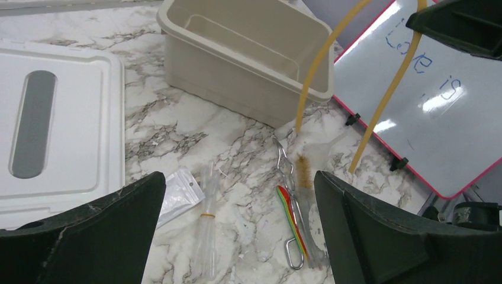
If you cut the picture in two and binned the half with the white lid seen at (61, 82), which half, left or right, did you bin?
Left
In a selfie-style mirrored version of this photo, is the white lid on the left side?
No
